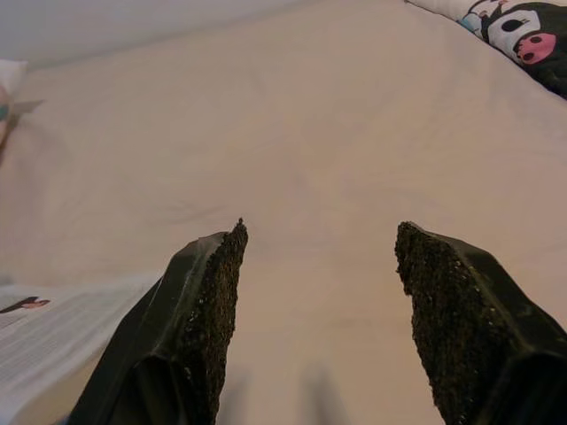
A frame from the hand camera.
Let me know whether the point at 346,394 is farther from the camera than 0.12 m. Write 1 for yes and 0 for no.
1
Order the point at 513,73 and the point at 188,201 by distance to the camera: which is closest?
The point at 188,201.
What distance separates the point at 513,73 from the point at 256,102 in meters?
0.325 m or so.
